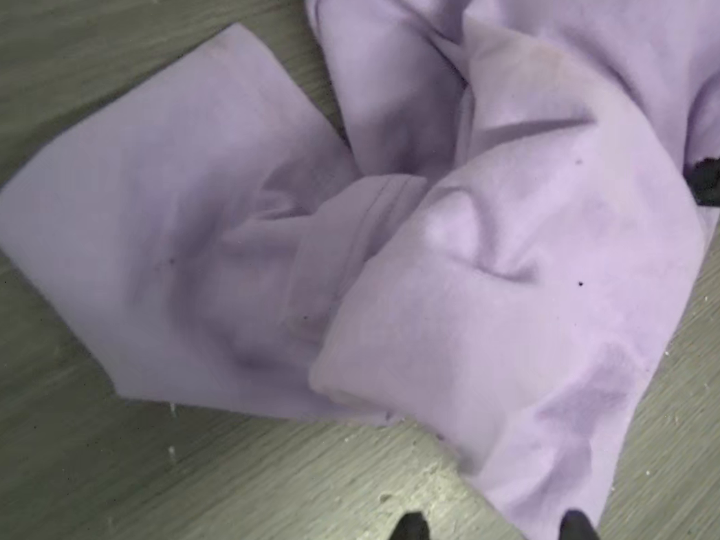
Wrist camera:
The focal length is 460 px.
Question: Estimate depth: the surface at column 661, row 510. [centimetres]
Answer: around 19.8 centimetres

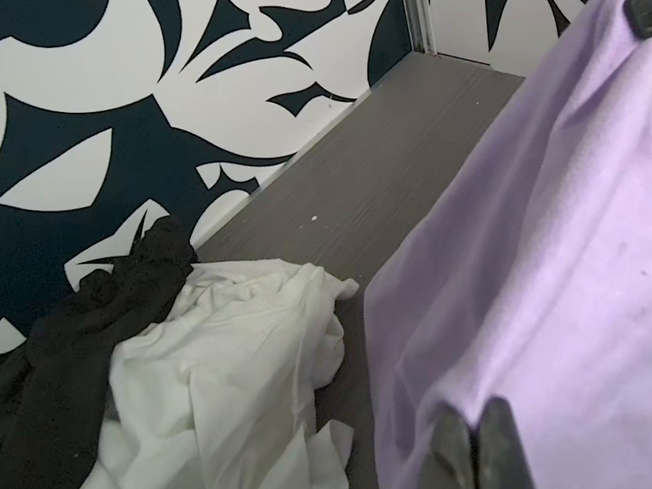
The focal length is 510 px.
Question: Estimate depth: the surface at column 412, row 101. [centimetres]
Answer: around 81.9 centimetres

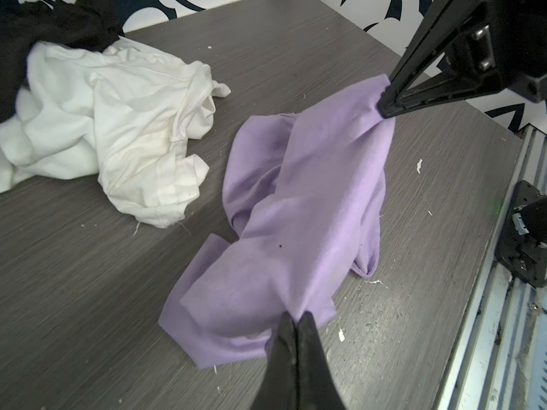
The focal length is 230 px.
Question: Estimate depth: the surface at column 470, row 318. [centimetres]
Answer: around 28.7 centimetres

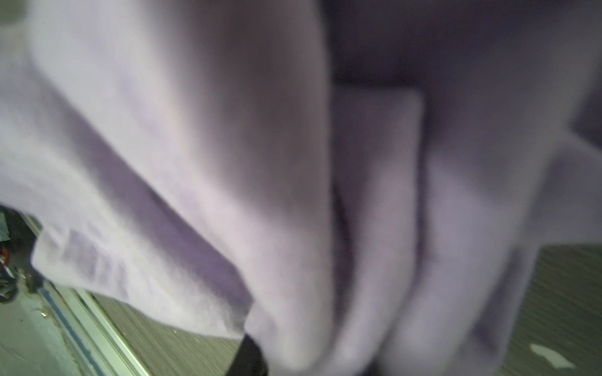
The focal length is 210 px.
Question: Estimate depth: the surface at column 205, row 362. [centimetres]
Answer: around 16.4 centimetres

